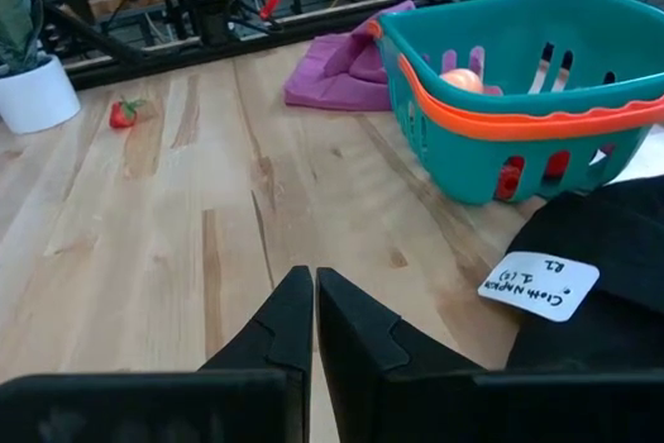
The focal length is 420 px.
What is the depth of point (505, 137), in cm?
22.3
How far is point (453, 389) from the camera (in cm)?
3.8
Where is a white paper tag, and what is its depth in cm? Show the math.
Location: (540, 282)
Edge pixels: (495, 266), (584, 297)
Span in pixels = √((584 - 495)² + (297 - 266)²) = 94 px
Actual span ≈ 4.7 cm
Distance from the camera = focal length · actual span / span in pixels = 420 · 4.7 / 94 = 21.0 cm
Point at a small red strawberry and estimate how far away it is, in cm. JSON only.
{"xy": [124, 108], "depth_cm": 51.1}
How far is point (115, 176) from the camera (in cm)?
41.6
